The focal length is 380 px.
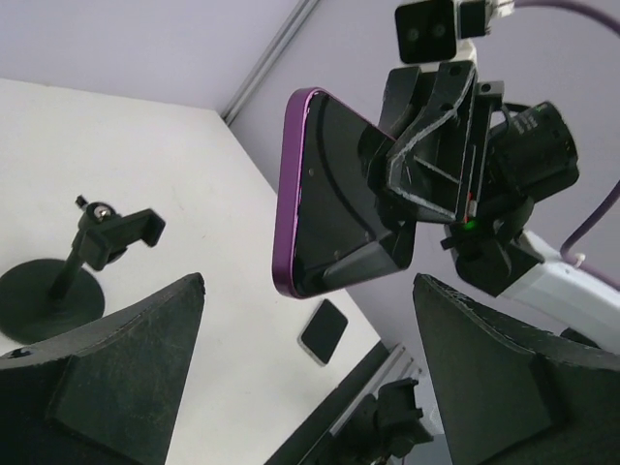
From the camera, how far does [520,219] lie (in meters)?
0.322

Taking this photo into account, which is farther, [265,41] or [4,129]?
[265,41]

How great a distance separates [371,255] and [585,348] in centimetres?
10.6

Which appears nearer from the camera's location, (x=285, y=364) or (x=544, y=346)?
(x=544, y=346)

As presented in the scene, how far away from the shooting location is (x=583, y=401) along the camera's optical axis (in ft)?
0.185

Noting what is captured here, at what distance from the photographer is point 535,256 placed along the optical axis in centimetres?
33.8

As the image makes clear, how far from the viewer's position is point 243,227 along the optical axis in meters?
0.767

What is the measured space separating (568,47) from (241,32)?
623 mm

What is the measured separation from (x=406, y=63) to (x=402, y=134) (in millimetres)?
113

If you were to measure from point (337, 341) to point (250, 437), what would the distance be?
0.889ft

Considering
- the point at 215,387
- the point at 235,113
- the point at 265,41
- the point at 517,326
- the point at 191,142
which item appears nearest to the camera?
the point at 517,326

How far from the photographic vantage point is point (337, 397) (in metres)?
0.653

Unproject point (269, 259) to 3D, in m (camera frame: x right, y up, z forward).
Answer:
(-0.085, -0.041, 0.759)

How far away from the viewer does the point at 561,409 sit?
0.061 metres

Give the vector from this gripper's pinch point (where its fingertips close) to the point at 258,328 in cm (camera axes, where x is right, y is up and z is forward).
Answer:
(-8.8, -13.2, 47.8)

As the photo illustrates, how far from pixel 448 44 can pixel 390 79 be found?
5.1 cm

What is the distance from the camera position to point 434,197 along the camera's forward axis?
227 millimetres

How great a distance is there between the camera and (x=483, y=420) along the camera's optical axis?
8.9cm

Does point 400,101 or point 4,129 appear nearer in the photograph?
point 400,101

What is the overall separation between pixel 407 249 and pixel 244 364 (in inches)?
16.45

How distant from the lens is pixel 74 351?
0.248 ft

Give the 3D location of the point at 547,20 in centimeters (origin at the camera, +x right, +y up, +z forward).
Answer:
(39.9, 36.9, 63.6)

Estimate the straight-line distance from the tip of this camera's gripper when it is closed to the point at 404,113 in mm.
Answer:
135

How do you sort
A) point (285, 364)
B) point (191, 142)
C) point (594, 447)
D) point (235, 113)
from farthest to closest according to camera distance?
1. point (235, 113)
2. point (191, 142)
3. point (285, 364)
4. point (594, 447)

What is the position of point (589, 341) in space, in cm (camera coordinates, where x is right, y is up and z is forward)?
(29.7, -11.0, 40.2)

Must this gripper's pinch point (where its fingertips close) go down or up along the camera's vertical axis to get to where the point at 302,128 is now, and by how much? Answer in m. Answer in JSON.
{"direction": "up", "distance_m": 0.052}

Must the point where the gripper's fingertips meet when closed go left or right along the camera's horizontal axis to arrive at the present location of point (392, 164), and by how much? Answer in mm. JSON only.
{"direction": "right", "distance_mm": 39}
